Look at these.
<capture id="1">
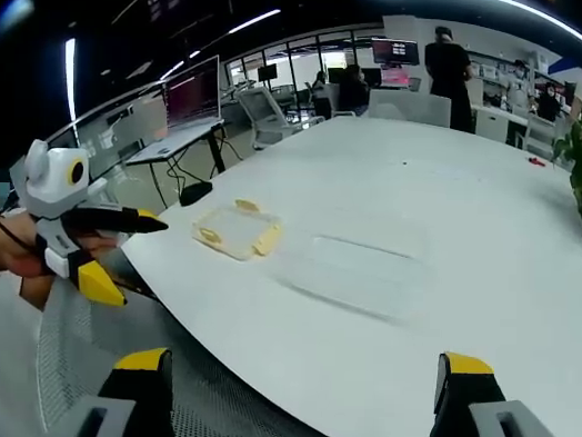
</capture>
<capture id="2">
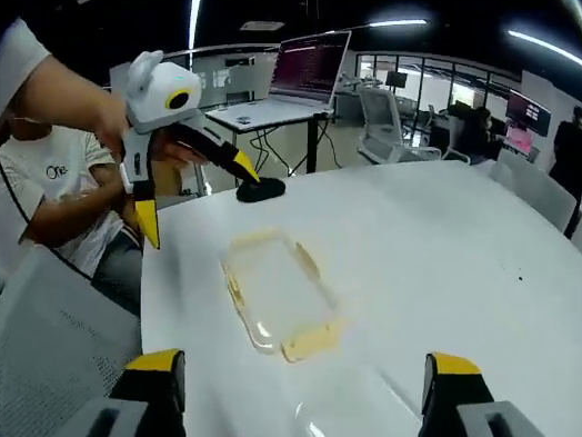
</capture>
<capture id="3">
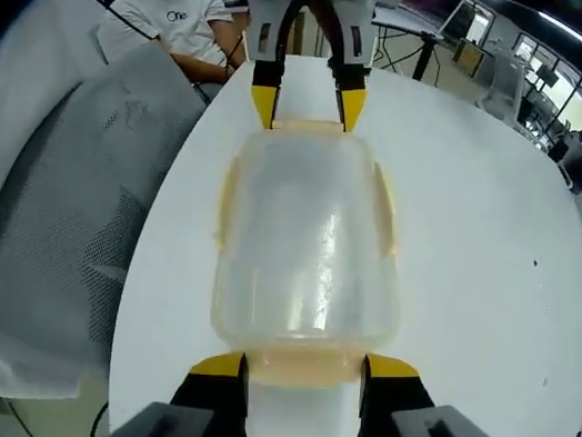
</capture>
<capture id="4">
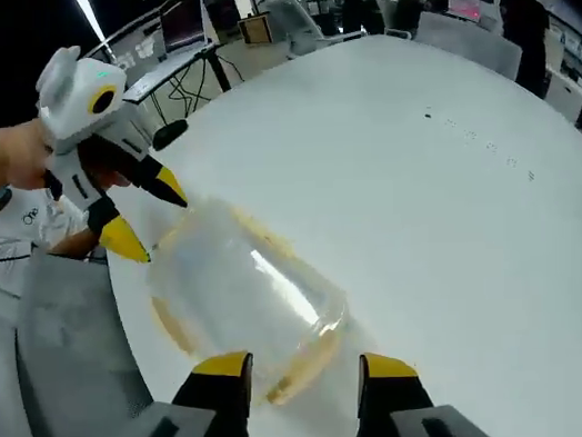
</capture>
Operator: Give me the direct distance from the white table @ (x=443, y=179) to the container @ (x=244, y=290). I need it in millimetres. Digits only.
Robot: 279
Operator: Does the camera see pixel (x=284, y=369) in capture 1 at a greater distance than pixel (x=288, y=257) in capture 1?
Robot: No.
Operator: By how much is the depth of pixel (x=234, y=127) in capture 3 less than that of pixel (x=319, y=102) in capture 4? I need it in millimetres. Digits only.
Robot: 89
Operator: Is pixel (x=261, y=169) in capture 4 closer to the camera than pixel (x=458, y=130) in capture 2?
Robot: Yes.
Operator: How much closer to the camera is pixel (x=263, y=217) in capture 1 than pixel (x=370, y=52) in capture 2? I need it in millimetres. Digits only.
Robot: 3805
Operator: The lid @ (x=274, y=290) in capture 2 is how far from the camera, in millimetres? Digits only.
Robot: 283
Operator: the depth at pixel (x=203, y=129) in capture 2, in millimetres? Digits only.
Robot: 259
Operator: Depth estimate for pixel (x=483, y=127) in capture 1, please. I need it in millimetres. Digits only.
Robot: 1607
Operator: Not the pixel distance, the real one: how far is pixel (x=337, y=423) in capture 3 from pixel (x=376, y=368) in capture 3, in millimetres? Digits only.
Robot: 129
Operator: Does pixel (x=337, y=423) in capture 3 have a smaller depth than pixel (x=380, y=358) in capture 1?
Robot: Yes.
